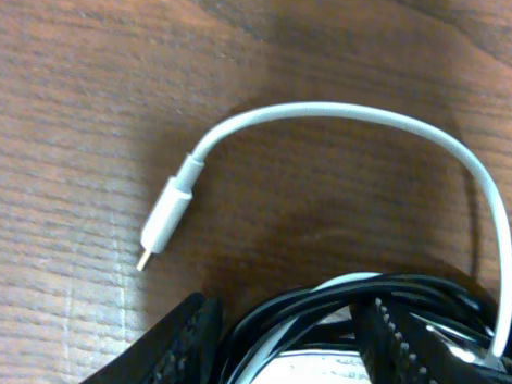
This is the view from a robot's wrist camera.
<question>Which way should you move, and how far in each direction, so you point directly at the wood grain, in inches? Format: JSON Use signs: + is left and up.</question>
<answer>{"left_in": 1.9, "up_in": 2.3}</answer>
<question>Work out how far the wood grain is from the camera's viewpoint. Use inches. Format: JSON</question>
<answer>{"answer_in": 3.5}</answer>
